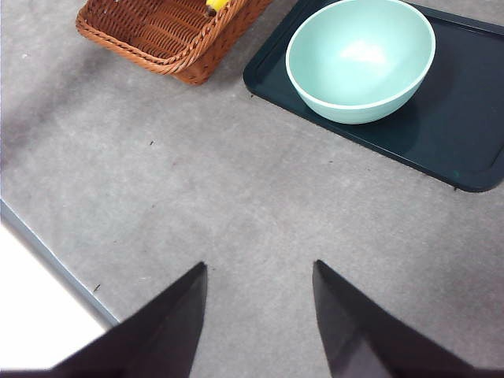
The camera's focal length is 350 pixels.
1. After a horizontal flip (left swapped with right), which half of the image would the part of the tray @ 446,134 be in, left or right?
left
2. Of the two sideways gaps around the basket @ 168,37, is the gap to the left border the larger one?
no
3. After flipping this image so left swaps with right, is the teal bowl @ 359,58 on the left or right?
left
